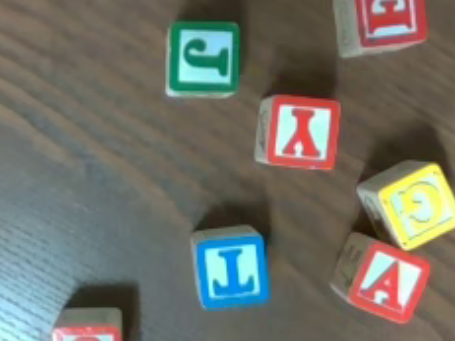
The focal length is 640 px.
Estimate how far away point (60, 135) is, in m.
0.31
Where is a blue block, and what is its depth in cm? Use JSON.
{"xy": [231, 263], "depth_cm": 28.1}
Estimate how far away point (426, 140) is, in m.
0.31
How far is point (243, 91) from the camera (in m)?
0.31
